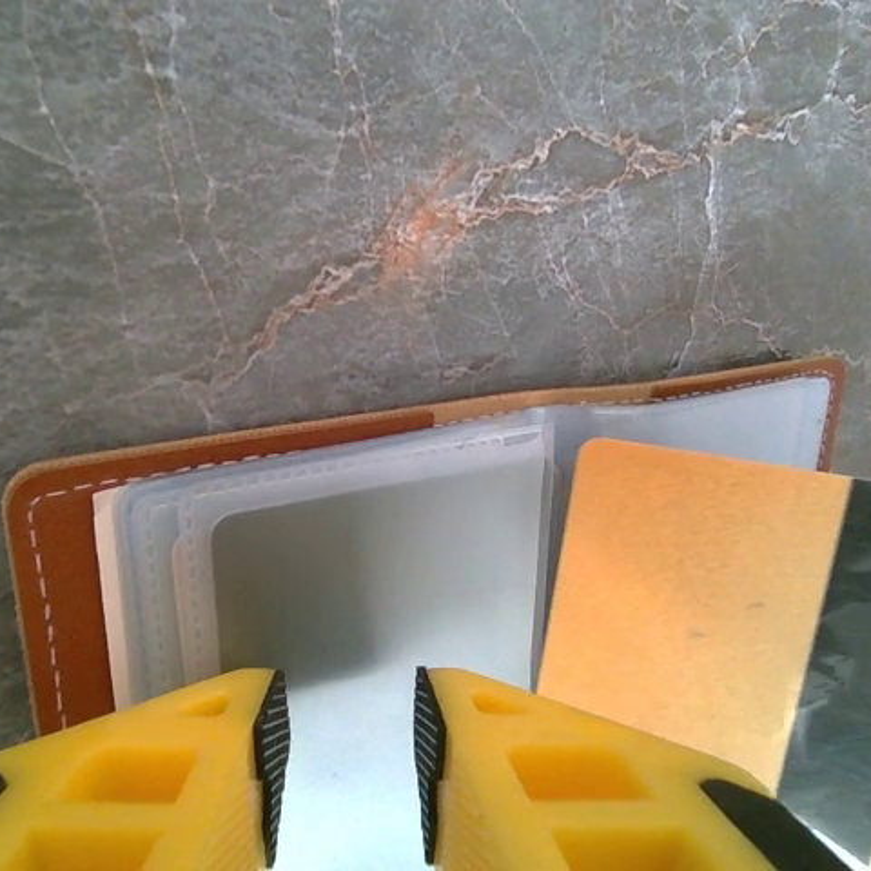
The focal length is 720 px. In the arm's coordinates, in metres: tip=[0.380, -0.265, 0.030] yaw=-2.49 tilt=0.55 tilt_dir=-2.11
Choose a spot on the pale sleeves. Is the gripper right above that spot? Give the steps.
Pale sleeves: at (369, 561)
Spot straight below the gripper: (314, 664)
Offset right in the picture ≈ 0.009 m
Offset up in the picture ≈ 0.013 m
Picture right, in the arm's axes = (cos(yaw), sin(yaw)) = (cos(-2.49), sin(-2.49)) = (-0.795, -0.606)
Picture up, in the arm's axes = (-sin(yaw), cos(yaw)) = (0.606, -0.795)
Move = offset right * picture right + offset up * picture up = 0.009 * (-0.795, -0.606) + 0.013 * (0.606, -0.795) = (0.001, -0.016) m
Goal = tip + move = (0.380, -0.265) + (0.001, -0.016) = (0.381, -0.281) m
Length of the move = sqrt(0.001^2 + (-0.016)^2) = 0.016 m
Lined up (within 0.02 m)? 0.016 < 0.02, so yes
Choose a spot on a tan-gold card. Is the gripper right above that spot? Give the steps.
Tan-gold card: at (686, 599)
Spot straight below the gripper: (314, 664)
Offset right in the picture ≈ 0.044 m
Offset up in the picture ≈ 0.009 m
Picture right, in the arm's axes = (cos(yaw), sin(yaw)) = (cos(-2.49), sin(-2.49)) = (-0.795, -0.606)
Picture up, in the arm's axes = (-sin(yaw), cos(yaw)) = (0.606, -0.795)
Move = offset right * picture right + offset up * picture up = 0.044 * (-0.795, -0.606) + 0.009 * (0.606, -0.795) = (-0.030, -0.034) m
Goal = tip + move = (0.380, -0.265) + (-0.030, -0.034) = (0.350, -0.299) m
Length of the move = sqrt((-0.030)^2 + (-0.034)^2) = 0.045 m
Lined up (within 0.02 m)? 0.045 >= 0.02, so no
